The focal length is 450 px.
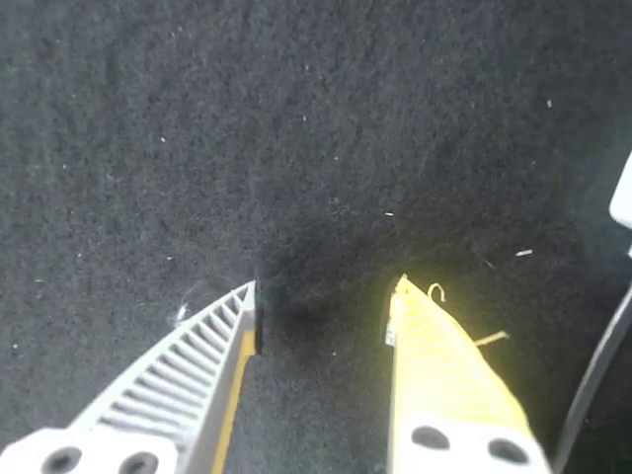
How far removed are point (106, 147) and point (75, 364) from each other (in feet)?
0.225

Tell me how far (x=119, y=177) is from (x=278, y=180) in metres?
0.049

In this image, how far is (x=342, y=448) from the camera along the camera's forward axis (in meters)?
0.132

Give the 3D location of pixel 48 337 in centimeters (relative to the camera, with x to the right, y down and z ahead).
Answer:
(-8.1, 3.4, 14.3)

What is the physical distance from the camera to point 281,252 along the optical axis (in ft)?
0.434

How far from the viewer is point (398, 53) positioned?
12.6 cm

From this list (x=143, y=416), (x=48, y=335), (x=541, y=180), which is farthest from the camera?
(x=48, y=335)

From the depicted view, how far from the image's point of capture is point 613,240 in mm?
121

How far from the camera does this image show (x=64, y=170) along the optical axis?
140 millimetres

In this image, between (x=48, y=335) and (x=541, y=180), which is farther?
(x=48, y=335)

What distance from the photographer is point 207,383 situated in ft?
0.293

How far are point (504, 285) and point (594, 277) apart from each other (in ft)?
0.077

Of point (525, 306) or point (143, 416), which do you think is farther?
point (525, 306)

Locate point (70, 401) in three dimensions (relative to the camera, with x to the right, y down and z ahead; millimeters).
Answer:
(-74, 54, 143)

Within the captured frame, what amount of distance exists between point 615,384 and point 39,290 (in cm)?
17.1

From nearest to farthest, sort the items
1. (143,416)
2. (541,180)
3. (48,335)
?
(143,416) < (541,180) < (48,335)

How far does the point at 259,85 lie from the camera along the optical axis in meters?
0.132

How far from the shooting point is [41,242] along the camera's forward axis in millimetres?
142

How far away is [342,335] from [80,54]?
0.116m

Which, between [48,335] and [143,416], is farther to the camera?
[48,335]

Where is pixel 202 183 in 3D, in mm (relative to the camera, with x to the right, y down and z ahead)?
(-30, -14, 134)

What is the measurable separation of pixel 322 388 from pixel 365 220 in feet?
0.167

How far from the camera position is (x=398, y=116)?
4.99 inches
